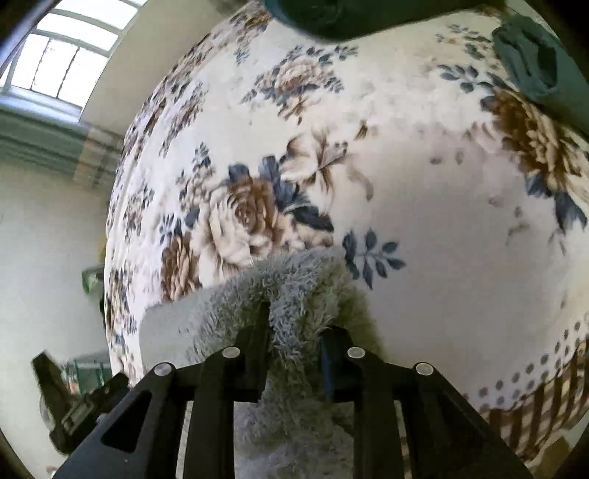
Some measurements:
How far into the scene is point 268,112, counting from the camera?
Answer: 32.4 cm
How far into the scene is point 410,249, counting from the camera?
Answer: 19.1 cm
How far into the scene is point 314,123, counting from the camera?
Answer: 27.0 cm
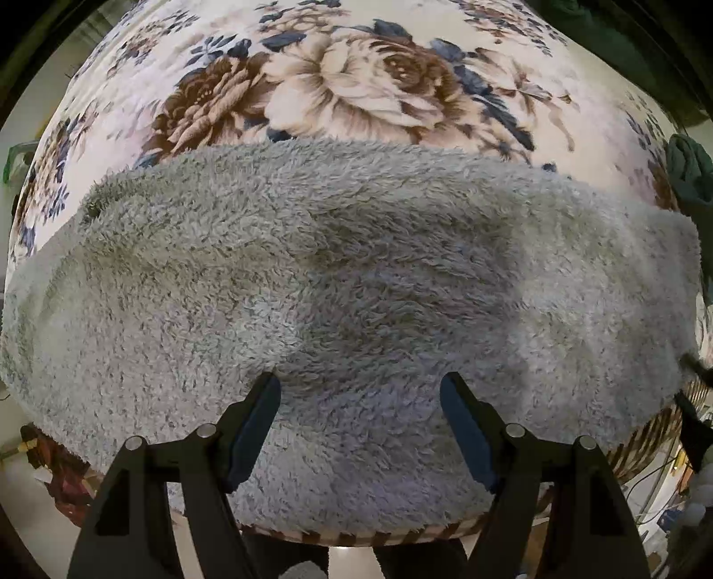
How far into the scene is point 301,233, counting from the camera?
Answer: 15.4 cm
How far into the scene is point 246,316, counting from the camera?
Answer: 14.9 cm
How far into the scene is point 331,364, counting from the camera?
Answer: 14.6 cm
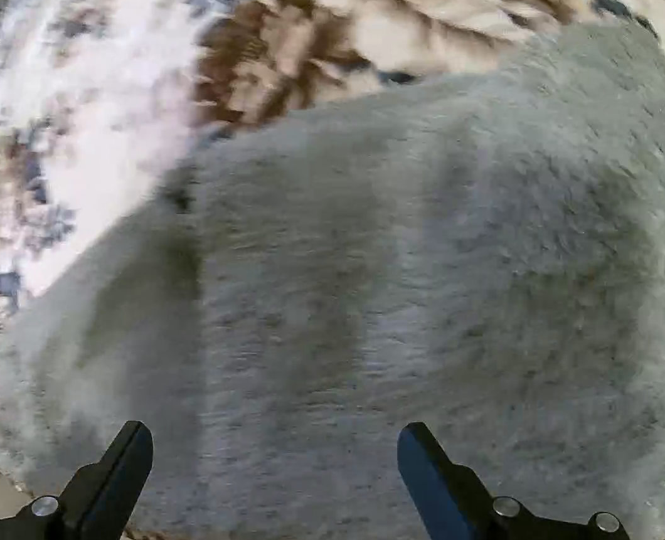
How far into the scene is point 194,45, counting from the camera?
Answer: 27.3 cm
How far into the scene is point 136,185, counting from the camera?
Answer: 28.3 cm
How far into the scene is point 414,425, counting from the camera?
Answer: 10.3 cm
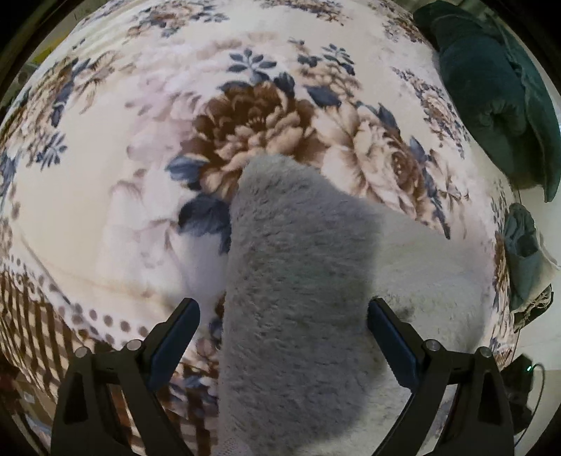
How far into the scene is point 400,109, counting from the camera?
Answer: 26.5 cm
How far into the scene is point 103,265, counting from the camera?
Answer: 14.3 cm
How far into the scene is point 217,327, counting from the camera?
Answer: 16.4 cm
